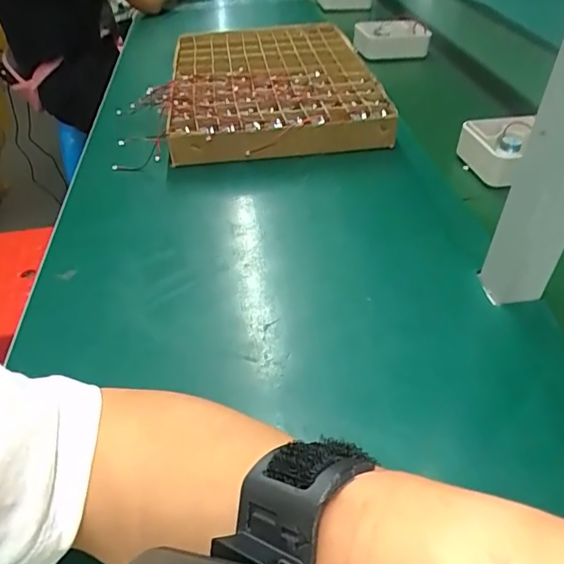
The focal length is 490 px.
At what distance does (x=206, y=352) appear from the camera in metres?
0.396

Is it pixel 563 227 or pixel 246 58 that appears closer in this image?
pixel 563 227

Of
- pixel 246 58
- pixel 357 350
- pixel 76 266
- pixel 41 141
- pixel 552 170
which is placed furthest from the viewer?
pixel 41 141

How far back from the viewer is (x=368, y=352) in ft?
1.294

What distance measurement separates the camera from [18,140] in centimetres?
153.7

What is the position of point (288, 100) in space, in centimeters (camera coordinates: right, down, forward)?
(0.9, -24.2, 65.5)

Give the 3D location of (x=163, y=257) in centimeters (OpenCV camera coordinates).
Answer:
(-11.4, -2.3, 47.5)

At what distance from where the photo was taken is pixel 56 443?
217mm

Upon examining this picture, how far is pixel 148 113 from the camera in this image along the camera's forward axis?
73.9cm

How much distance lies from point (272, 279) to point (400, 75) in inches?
24.94

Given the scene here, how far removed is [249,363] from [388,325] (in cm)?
12.0

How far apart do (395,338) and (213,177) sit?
33.1 cm

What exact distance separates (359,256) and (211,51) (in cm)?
52.2

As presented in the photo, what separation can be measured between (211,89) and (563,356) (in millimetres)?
540

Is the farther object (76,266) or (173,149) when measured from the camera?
(173,149)

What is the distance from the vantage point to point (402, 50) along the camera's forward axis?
91.8cm

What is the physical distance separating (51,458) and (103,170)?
0.488m

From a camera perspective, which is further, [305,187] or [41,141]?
[41,141]

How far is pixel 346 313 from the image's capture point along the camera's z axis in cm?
41.9

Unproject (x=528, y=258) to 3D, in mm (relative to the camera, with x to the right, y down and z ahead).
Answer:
(194, -18, 388)

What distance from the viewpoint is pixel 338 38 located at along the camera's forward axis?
2.753ft

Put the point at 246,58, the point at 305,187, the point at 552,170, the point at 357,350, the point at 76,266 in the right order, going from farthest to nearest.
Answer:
1. the point at 246,58
2. the point at 305,187
3. the point at 76,266
4. the point at 357,350
5. the point at 552,170

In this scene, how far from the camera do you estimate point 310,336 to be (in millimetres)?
404
